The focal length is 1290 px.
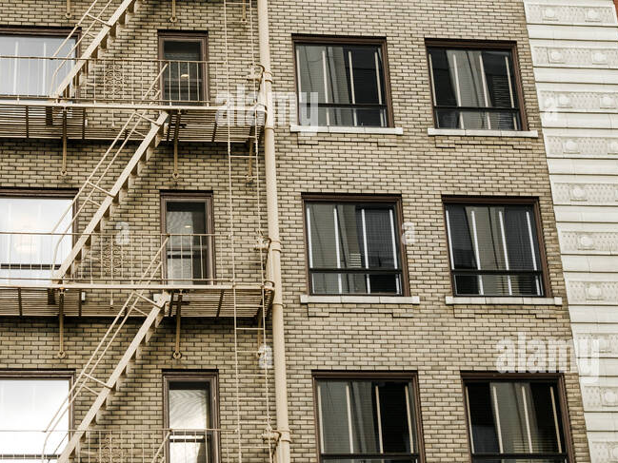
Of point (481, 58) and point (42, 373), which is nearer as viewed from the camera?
point (42, 373)

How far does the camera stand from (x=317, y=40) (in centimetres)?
2470

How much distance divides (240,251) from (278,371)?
2.36m

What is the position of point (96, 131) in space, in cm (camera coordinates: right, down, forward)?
(-378, -178, 2287)

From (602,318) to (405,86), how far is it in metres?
5.62

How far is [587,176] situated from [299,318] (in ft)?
20.3

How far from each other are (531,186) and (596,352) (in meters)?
3.31

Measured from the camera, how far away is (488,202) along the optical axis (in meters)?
23.9

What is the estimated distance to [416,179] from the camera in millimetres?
23749

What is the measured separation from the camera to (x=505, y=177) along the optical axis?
24.1m

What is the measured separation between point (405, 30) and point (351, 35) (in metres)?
1.07

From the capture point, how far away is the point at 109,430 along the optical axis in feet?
69.0

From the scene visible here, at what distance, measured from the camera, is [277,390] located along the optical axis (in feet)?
70.7

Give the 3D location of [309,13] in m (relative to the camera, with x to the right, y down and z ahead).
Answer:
(0.00, -4.22, 24.84)

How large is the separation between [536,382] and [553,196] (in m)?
3.55

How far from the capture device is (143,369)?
2158 centimetres

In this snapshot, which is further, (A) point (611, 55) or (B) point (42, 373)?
(A) point (611, 55)

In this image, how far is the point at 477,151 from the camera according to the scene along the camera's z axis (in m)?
24.2

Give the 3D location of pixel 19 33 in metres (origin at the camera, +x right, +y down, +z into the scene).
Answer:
(-5.41, -3.69, 23.83)

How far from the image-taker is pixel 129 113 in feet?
75.4
